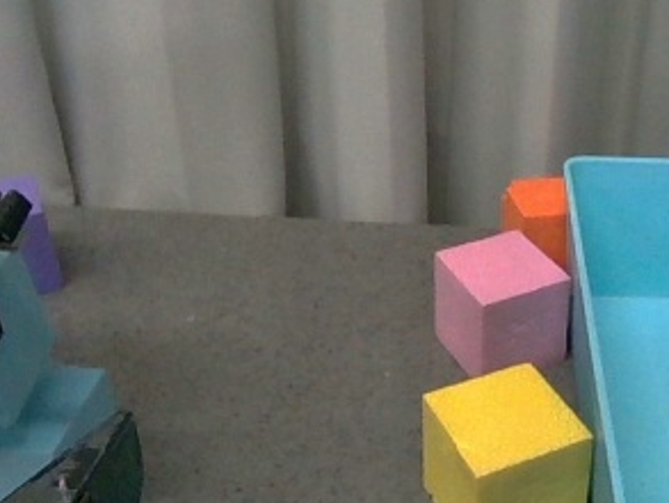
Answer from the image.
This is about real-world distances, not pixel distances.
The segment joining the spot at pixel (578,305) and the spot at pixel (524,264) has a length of 6.6 cm.
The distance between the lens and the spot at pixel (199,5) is 63.4 cm.
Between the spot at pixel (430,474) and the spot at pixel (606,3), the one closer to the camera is the spot at pixel (430,474).
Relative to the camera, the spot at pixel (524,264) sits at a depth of 52.6 cm.
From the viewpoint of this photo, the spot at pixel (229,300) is 62.5 cm away.
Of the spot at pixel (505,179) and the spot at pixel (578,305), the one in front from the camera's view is the spot at pixel (578,305).
